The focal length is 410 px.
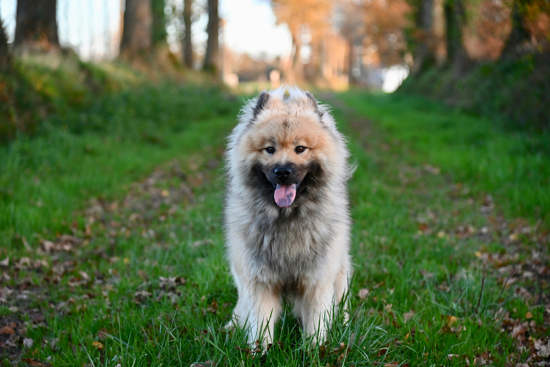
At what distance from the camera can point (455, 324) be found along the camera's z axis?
3.23 metres

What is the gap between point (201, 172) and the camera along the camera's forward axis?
8.43 meters

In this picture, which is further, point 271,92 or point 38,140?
point 38,140

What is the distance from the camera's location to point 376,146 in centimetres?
1077

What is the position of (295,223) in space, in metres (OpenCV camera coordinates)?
(0.14, 0.28, 2.87)

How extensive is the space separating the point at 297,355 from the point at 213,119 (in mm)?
12596

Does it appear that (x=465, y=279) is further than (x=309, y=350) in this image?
Yes

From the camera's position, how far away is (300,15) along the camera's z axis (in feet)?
117

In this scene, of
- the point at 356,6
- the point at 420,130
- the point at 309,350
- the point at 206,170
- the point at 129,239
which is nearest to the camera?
the point at 309,350

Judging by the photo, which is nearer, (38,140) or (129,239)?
(129,239)

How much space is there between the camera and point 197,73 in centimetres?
2030

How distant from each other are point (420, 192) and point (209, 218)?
12.3ft

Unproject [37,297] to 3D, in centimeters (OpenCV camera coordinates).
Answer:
(-226, 109, 389)

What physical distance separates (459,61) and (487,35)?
1.72 meters

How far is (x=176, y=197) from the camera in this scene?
22.9ft

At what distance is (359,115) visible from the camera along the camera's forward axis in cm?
1761

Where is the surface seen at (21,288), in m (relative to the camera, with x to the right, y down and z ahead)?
(-2.51, 1.04, 4.04)

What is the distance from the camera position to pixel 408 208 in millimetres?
6305

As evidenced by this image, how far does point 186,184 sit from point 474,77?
34.4ft

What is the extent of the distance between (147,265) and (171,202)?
2439 mm

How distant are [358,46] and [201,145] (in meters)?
53.1

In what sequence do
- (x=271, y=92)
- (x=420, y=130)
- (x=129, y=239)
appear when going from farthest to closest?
(x=420, y=130) → (x=129, y=239) → (x=271, y=92)

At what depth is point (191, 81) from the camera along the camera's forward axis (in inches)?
690
